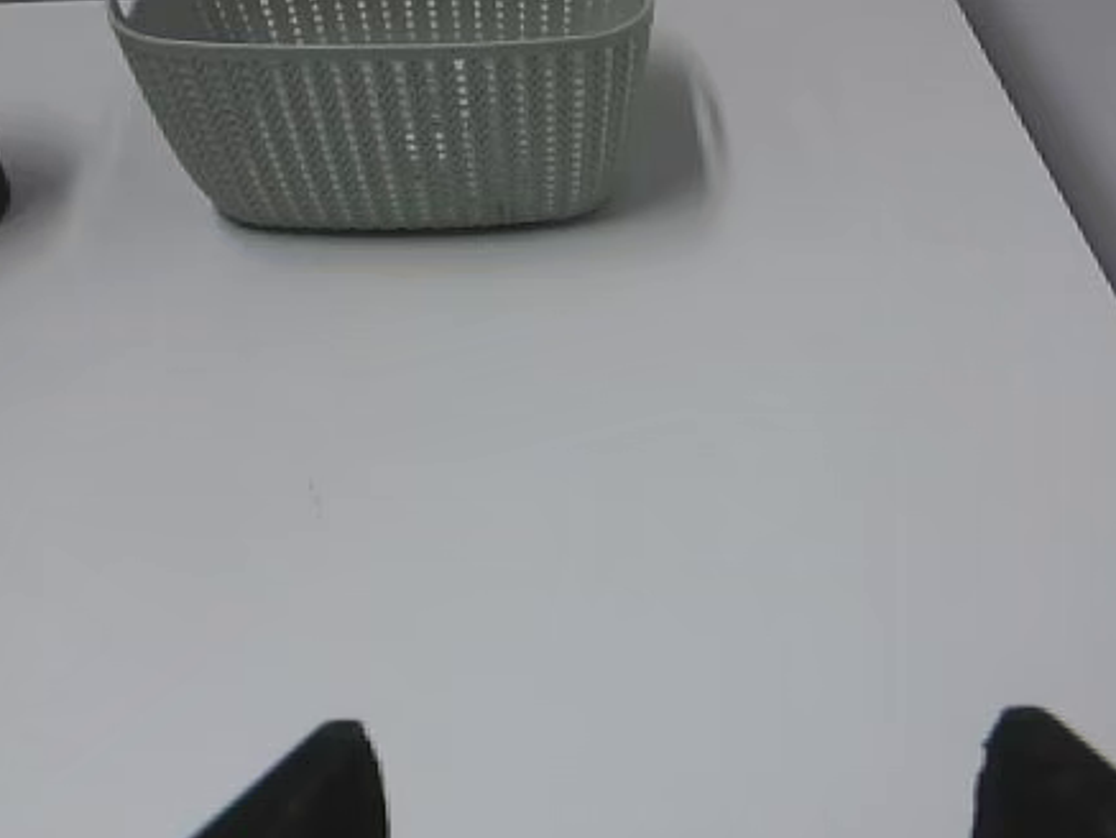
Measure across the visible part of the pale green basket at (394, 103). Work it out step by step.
Physical span ≈ 17.6 cm
Edge pixels: (151, 109), (632, 109)
Apparent span = 632 - 151 = 481 px
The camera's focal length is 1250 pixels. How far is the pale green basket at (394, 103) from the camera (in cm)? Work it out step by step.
Distance = focal length · physical span / apparent span = 1250 · 17.6 / 481 = 45.7 cm
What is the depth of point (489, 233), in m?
0.51
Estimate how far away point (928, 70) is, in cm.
59.2
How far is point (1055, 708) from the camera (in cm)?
38.2
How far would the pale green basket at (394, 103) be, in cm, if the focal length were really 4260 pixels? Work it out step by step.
Distance = focal length · physical span / apparent span = 4260 · 17.6 / 481 = 155.9 cm
